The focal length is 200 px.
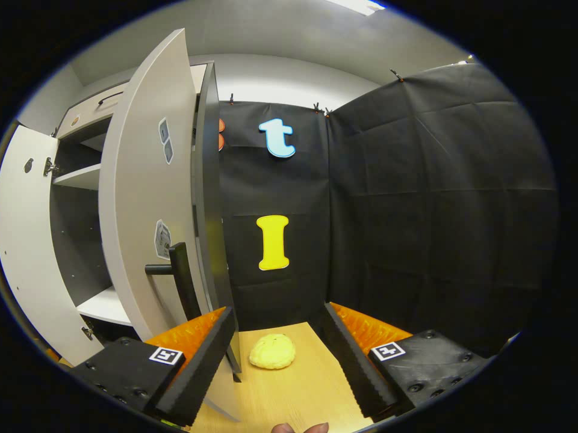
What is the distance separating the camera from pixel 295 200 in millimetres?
1013

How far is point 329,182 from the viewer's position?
42.75 inches

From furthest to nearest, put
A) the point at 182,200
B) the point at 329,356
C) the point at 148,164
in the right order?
the point at 329,356 → the point at 182,200 → the point at 148,164

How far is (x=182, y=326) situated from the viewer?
0.306 ft

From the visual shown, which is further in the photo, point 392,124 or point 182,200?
point 392,124

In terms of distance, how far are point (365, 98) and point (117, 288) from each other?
116.0cm

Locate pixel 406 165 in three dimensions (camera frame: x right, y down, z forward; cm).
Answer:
(47.7, -23.2, 64.7)

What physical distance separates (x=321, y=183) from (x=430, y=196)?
2.024ft

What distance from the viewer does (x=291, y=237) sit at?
100.8 centimetres

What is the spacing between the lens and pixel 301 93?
3.577 feet

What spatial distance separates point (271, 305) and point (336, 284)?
1.314 ft

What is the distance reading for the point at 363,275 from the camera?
0.877 meters

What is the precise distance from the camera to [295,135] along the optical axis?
102.3 cm

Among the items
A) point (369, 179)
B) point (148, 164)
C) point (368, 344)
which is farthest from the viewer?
point (369, 179)

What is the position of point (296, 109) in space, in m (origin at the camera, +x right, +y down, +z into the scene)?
(0.062, -0.768, 1.041)

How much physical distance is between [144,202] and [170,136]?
0.123 meters

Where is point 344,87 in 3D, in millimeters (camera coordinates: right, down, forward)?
(503, -1243, 1243)

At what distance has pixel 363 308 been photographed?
2.810ft

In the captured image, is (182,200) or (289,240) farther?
(289,240)

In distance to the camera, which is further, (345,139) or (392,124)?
(345,139)

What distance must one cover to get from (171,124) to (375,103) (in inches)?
36.95

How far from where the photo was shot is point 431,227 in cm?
56.6

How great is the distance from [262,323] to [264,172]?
0.960m
